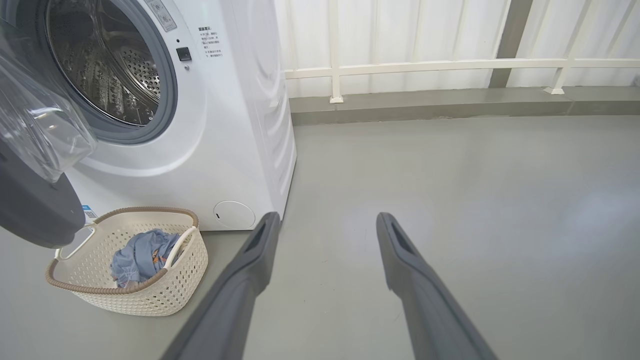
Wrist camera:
**Question:** Given the spot at pixel 435,79 and the spot at pixel 462,289, return the one closer to the camera.
**Answer:** the spot at pixel 462,289

**Question:** What's the z-distance of the spot at pixel 198,39 from the camera? A rough figure will do.
**Answer:** about 391 mm

**Question:** Which object, the spot at pixel 586,75 or the spot at pixel 213,256, has more distance to the camera?
**Answer:** the spot at pixel 586,75

**Question:** I'd like the distance from the camera to the spot at pixel 58,265. A rough figure will do.
**Answer:** about 485 mm

**Question:** the depth at the spot at pixel 294,214? A rough figure will do.
**Answer:** about 736 mm

